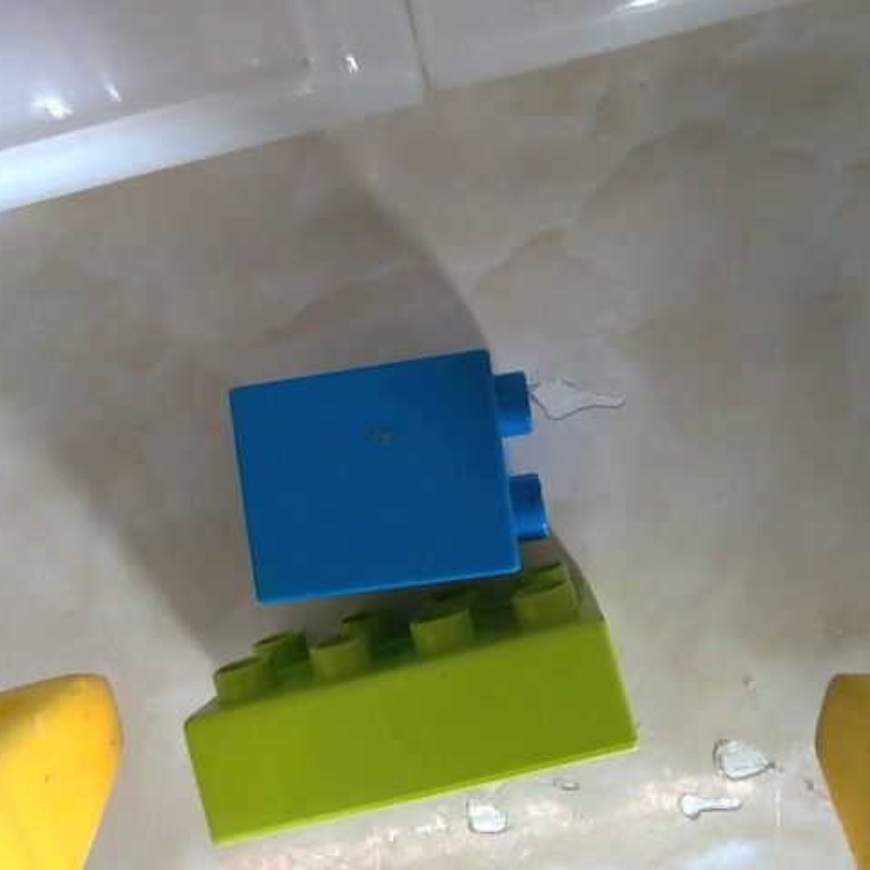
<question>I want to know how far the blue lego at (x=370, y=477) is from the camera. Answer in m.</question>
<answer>Roughly 0.101 metres.</answer>
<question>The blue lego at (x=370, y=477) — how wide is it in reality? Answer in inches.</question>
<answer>About 1.5 inches across.</answer>
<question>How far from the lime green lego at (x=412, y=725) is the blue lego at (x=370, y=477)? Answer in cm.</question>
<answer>Best guess: 3.6 centimetres.</answer>
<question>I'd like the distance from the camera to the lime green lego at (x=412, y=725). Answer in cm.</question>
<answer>The depth is 10.0 centimetres.</answer>
